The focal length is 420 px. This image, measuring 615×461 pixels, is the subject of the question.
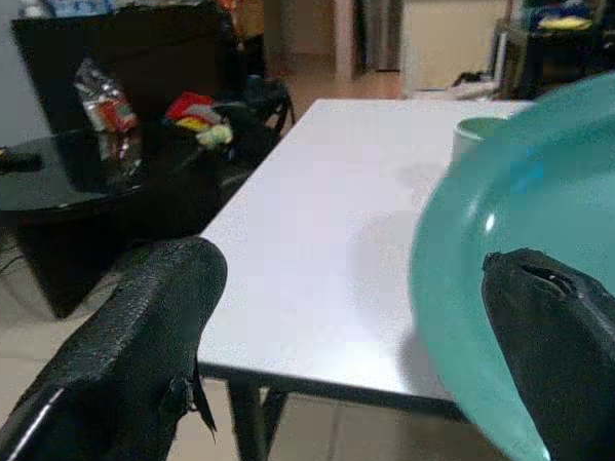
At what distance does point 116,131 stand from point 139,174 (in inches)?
16.03

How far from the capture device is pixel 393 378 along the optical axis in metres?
0.254

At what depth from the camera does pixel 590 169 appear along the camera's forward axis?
0.727 ft

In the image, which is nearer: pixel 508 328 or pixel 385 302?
pixel 508 328

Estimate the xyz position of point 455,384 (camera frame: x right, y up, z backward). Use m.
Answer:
(0.069, -0.072, -0.192)

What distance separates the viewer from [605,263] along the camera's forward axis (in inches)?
8.08

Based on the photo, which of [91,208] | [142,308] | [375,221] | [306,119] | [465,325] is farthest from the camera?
[91,208]

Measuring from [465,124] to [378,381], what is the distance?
26.2cm

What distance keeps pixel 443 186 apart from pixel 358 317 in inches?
4.51

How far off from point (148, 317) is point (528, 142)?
231 mm

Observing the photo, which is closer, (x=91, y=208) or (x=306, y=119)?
(x=306, y=119)

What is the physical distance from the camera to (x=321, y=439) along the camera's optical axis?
33.52 inches

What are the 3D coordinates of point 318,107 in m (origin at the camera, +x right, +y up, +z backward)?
(0.022, 0.233, -0.788)

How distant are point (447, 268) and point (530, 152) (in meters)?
0.081

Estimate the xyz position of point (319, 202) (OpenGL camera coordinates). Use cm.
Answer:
(1.4, 3.0, -46.3)

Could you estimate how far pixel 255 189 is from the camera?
50.6 centimetres

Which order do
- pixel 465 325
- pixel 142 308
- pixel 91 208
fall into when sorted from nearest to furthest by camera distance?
pixel 142 308, pixel 465 325, pixel 91 208

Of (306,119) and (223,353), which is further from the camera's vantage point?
(306,119)

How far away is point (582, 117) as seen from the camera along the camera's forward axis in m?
0.219

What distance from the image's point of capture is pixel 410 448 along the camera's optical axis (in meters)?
0.828

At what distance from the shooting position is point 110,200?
102.4 cm

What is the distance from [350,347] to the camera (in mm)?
281

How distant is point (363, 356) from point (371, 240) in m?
0.138
